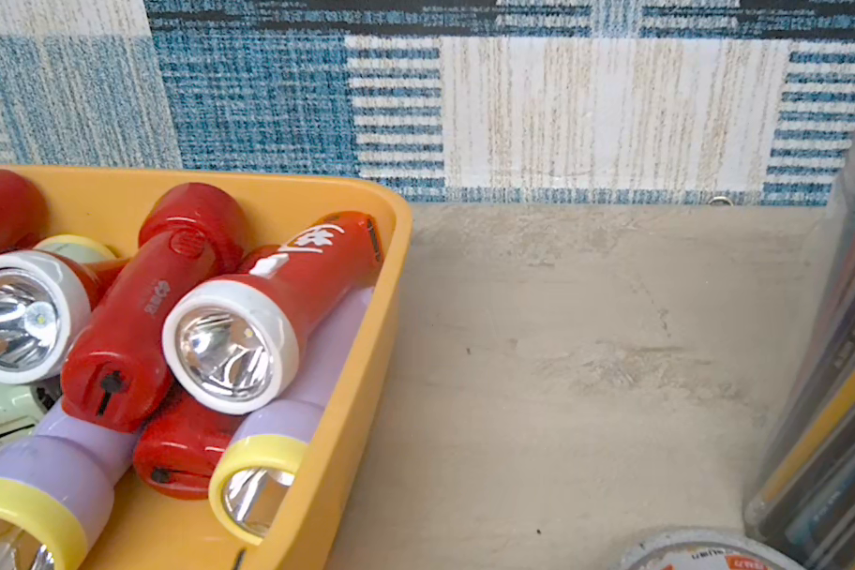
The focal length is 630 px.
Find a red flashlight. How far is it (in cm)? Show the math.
Location: (191, 236)
Edge pixels: (90, 421), (223, 192)
Span in the image = √((223 − 90)² + (421 − 192)²) = 265 px
True span ≈ 12.0 cm
Distance from the camera = focal length × true span ÷ span in the image = 630 × 12.0 ÷ 265 = 28.5 cm
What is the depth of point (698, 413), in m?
0.303
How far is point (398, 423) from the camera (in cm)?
29.6
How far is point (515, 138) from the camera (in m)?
0.500
